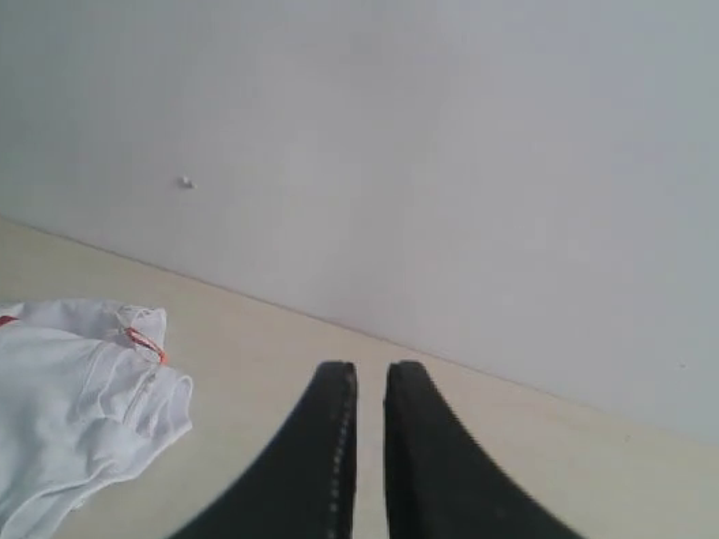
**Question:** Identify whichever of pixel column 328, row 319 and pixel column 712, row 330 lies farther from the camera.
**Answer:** pixel column 328, row 319

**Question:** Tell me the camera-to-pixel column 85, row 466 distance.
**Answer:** 20.8 in

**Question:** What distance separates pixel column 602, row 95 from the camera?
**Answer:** 21.6 in

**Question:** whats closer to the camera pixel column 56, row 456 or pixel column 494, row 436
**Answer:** pixel column 56, row 456

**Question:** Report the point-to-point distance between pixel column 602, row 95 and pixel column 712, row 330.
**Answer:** 9.5 in

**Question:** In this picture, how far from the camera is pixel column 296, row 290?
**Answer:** 30.2 in

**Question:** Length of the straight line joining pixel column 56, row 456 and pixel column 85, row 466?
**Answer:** 0.9 in

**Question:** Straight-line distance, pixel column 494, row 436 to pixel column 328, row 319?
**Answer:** 8.9 in

